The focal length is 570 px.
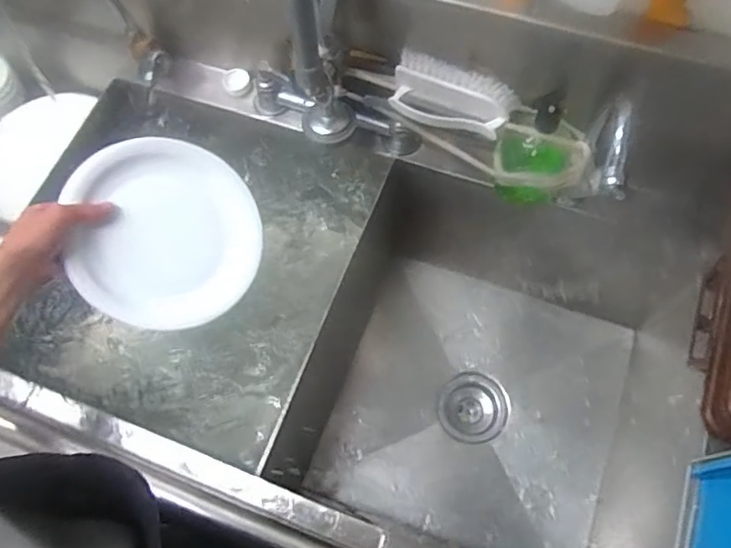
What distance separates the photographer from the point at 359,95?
2.413 ft

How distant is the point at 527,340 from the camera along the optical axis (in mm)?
1006

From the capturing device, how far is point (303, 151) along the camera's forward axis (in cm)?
85.2

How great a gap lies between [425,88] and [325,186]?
0.23 m

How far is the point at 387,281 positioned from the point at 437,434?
27.6 centimetres

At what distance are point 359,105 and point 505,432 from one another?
1.908 ft

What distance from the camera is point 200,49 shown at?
0.87m

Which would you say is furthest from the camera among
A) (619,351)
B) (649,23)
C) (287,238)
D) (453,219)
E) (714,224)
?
(619,351)

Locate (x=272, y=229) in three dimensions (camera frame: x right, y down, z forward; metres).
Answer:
(-0.134, -0.065, 0.828)

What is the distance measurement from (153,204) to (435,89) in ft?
1.19

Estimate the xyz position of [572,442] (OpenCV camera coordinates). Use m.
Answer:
(0.339, 0.277, 0.939)

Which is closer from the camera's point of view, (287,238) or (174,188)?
(174,188)

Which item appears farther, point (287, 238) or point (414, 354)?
point (414, 354)

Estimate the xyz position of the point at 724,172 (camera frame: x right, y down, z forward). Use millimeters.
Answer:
(438, -124, 698)

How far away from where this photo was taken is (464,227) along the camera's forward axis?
91.8cm

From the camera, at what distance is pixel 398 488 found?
0.92 metres

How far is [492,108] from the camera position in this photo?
662 millimetres

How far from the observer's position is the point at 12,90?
1039mm

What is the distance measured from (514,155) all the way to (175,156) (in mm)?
417

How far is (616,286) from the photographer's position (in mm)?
859

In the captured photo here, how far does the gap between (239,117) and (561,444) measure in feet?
2.39

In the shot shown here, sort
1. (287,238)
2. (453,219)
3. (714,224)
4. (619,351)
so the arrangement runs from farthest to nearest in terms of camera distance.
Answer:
(619,351) → (453,219) → (287,238) → (714,224)

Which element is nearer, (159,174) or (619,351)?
(159,174)
